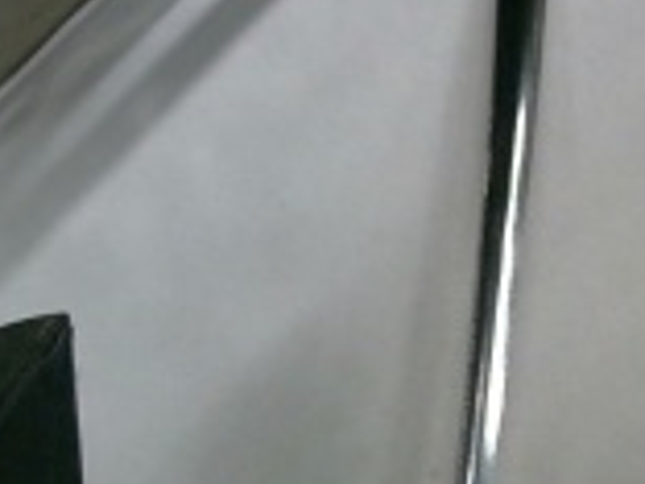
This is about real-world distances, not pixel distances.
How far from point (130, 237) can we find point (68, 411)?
65 millimetres

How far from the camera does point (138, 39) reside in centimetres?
16.4

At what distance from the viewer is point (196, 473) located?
0.472ft

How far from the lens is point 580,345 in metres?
0.155

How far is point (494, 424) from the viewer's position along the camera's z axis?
0.150m

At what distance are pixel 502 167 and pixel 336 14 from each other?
41 millimetres

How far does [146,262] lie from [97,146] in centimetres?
2.3

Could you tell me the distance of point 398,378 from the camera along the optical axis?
0.151m

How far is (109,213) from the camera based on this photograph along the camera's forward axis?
155mm

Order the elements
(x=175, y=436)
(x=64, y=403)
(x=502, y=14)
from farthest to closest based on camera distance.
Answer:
(x=502, y=14)
(x=175, y=436)
(x=64, y=403)

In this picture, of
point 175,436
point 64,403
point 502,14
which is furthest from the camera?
point 502,14

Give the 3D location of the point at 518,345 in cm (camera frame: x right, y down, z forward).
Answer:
(3.4, 1.8, 15.4)

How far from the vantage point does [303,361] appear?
0.150m

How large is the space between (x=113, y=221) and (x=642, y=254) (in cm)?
9.3

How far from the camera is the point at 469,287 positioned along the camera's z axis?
156mm

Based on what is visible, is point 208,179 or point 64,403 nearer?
point 64,403

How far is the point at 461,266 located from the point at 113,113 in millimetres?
67

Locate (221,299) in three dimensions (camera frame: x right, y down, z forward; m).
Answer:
(-0.017, 0.010, 0.152)

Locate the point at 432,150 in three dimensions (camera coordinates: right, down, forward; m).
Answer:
(0.019, -0.016, 0.162)

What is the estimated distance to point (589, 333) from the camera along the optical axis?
15.5 centimetres

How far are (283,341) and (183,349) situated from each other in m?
0.017

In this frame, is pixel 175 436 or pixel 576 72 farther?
pixel 576 72
